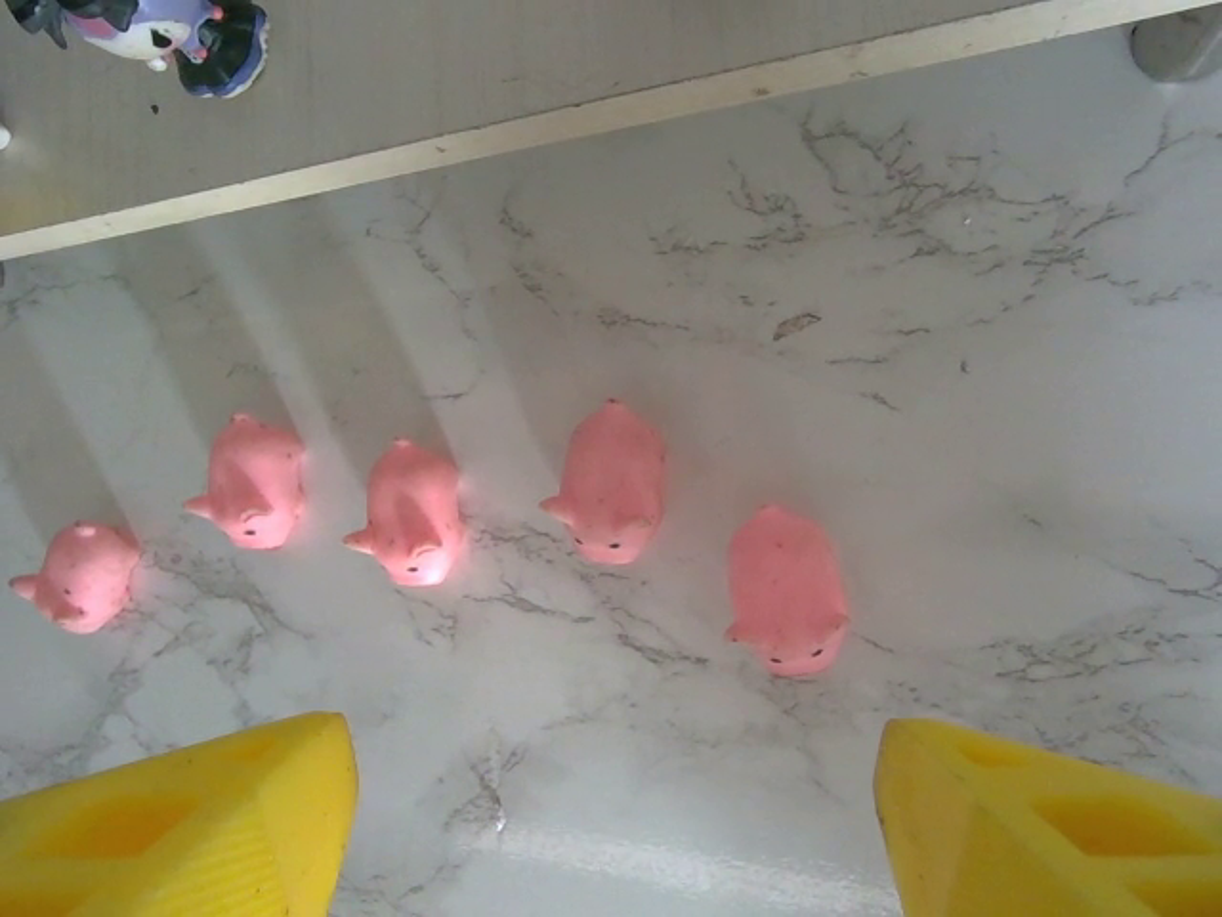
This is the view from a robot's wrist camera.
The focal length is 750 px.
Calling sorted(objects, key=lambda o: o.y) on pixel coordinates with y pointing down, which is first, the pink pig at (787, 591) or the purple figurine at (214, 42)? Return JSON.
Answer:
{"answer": "the purple figurine"}
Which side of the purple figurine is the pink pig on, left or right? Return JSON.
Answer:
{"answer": "right"}
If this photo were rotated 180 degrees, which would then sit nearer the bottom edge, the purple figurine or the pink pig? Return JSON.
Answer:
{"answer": "the purple figurine"}
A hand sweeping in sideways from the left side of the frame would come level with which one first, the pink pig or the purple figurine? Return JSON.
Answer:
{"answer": "the purple figurine"}
